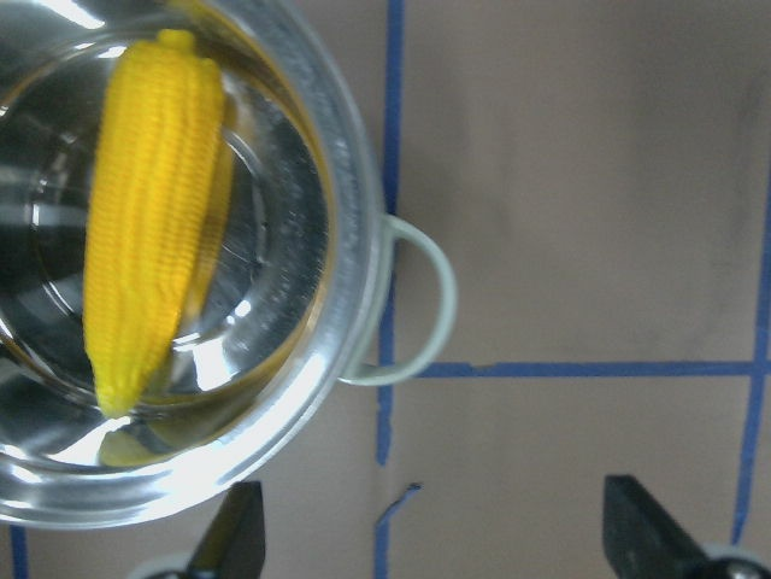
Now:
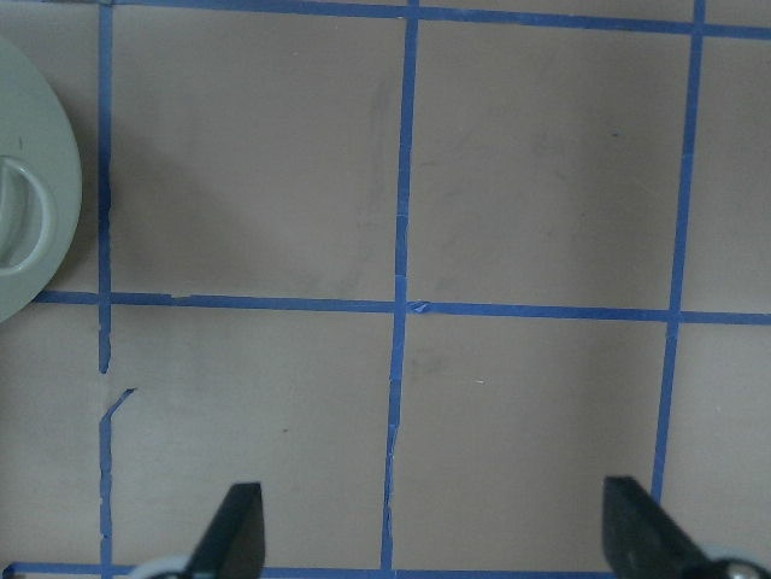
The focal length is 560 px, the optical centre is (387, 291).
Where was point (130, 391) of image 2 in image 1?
[415, 486]
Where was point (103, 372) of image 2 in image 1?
[381, 463]
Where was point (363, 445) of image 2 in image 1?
[702, 540]
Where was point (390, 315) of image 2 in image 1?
[746, 378]
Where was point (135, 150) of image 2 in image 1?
[429, 178]
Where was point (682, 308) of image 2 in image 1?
out of view
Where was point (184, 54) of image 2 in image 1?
[497, 49]
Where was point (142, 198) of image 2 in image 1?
[437, 241]
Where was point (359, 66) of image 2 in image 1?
[724, 59]
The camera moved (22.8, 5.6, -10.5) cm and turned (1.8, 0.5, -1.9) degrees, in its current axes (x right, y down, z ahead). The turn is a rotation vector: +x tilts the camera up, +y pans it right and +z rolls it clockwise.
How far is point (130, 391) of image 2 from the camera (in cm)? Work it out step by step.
In image 1: (415, 486)
Lens distortion: small
Without the rotation = (415, 486) rotated by (-1.8, -0.5, 1.9) degrees = (404, 507)
Disparity in x = 404 - 130 = 274 px
Pixels from centre = 404 - 387 = 17 px
Depth = (focal length · move right - pixels from centre · move ahead) / disparity = (560 · 22.8 - 17 · (-10.5)) / 274 = (12768 - (-178.5)) / 274 = 12946.5 / 274 = 47.2 cm
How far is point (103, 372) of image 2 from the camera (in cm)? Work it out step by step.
In image 1: (381, 463)
Lens distortion: small
Without the rotation = (381, 463) rotated by (-1.8, -0.5, 1.9) degrees = (370, 482)
Disparity in x = 370 - 103 = 267 px
Pixels from centre = 370 - 387 = -17 px
Depth = (focal length · move right - pixels from centre · move ahead) / disparity = (560 · 22.8 - (-17) · (-10.5)) / 267 = (12768 - 178.5) / 267 = 12589.5 / 267 = 47.2 cm
